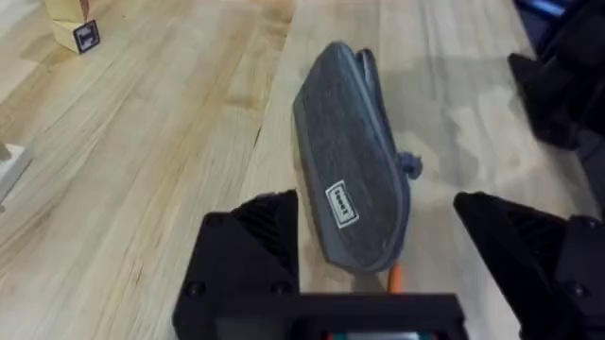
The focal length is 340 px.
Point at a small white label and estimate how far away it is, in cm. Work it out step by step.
Pixel: (338, 198)
Endpoints: (333, 185), (349, 223)
Size in pixels = √((349 − 333)² + (223 − 185)²) = 41 px
True size ≈ 3.6 cm
Depth = focal length × true size / size in pixels = 340 × 3.6 / 41 = 29.9 cm
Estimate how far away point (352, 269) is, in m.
0.30
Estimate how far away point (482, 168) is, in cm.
43.3
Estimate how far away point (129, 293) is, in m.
0.26
